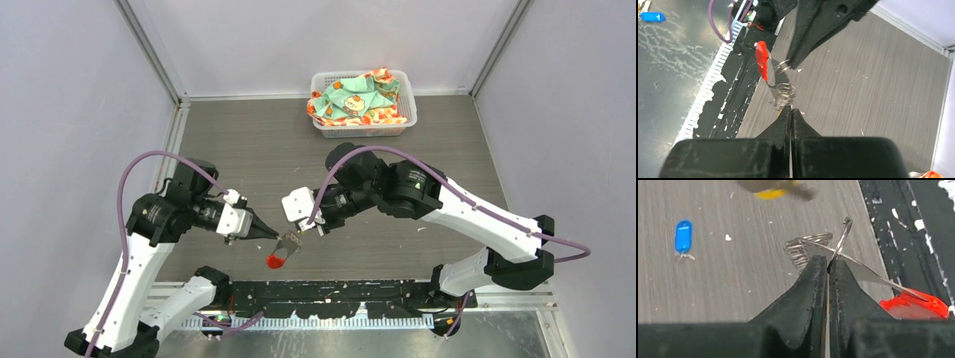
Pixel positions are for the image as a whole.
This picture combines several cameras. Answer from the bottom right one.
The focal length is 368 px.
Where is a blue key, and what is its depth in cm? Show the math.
Pixel: (683, 237)
Edge pixels: (683, 220), (683, 254)
Size in the image = 254 - 220 = 34 px
Actual size ≈ 5.0 cm
Distance = focal length · actual size / size in the image = 368 · 5.0 / 34 = 54.1 cm
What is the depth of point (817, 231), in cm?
47.8
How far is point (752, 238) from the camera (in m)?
0.492
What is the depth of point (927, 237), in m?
0.444
